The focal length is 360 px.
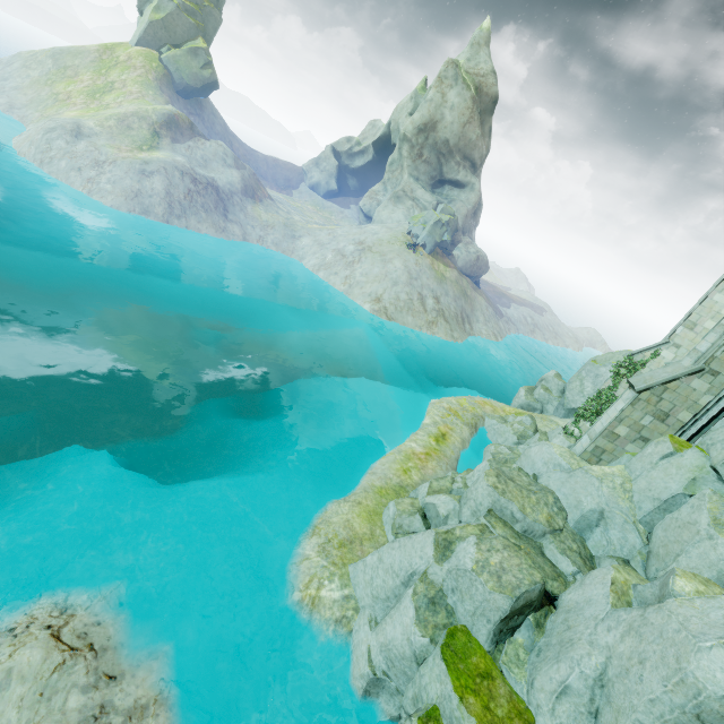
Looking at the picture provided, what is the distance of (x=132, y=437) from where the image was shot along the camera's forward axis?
61.7ft

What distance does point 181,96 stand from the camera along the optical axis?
4969cm

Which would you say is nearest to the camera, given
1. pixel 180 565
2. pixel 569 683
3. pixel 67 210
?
pixel 569 683

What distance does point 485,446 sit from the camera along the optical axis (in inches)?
1008

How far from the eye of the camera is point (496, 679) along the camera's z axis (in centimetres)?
834

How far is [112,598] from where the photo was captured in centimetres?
948

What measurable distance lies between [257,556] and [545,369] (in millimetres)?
51912

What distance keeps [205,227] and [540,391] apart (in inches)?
1361

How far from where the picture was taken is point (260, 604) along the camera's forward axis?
11.0 metres

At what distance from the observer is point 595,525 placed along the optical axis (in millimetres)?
12352

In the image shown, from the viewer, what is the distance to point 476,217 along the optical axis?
53.7 m

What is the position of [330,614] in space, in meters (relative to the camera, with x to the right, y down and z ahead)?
(-0.96, 7.83, 11.21)

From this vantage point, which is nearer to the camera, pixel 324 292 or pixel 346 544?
pixel 346 544

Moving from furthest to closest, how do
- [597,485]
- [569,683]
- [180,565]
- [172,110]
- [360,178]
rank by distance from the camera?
[360,178], [172,110], [597,485], [180,565], [569,683]

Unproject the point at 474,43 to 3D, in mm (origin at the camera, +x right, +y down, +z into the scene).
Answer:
(14497, -41015, 46625)

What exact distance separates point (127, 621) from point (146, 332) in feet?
76.7

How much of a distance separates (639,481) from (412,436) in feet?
36.0

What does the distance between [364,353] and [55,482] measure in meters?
25.4

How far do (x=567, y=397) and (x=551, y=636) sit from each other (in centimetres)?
2287

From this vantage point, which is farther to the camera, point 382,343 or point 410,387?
point 382,343

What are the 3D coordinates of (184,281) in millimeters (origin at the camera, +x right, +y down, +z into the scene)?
(-15146, -6920, 30969)

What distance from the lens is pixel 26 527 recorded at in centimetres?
1015
